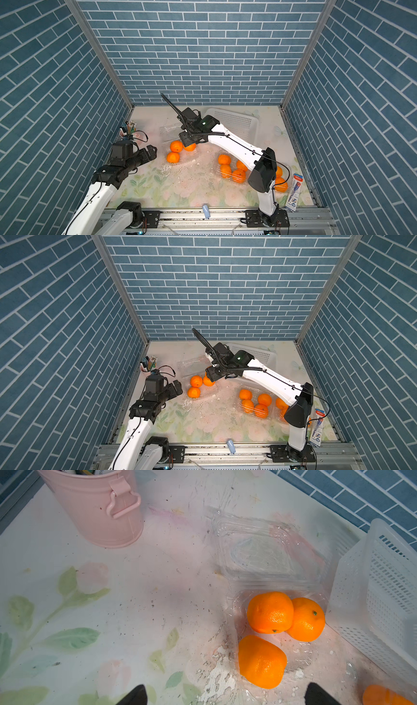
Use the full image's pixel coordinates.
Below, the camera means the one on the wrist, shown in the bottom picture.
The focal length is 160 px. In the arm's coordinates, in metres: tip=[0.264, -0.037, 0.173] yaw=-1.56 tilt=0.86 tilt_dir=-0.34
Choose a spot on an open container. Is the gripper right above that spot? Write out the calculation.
Open container: pixel (263, 556)
Going straight down, the gripper lands at: (184, 664)
Offset right in the image ≈ 0.150 m
Offset up in the image ≈ 0.200 m
Image right, in the arm's axes = (cos(yaw), sin(yaw)) = (cos(-1.56), sin(-1.56)) = (0.011, -1.000)
Image up, in the arm's axes = (-sin(yaw), cos(yaw)) = (1.000, 0.011)
Move = offset right × image right + offset up × image up = 0.150 × (0.011, -1.000) + 0.200 × (1.000, 0.011) = (0.202, -0.148) m
Goal = tip + move = (0.264, -0.037) + (0.202, -0.148) = (0.466, -0.185) m
Length of the move = √(0.202² + (-0.148)²) = 0.250 m
Lined up (within 0.02 m)? 0.250 ≥ 0.02, so no
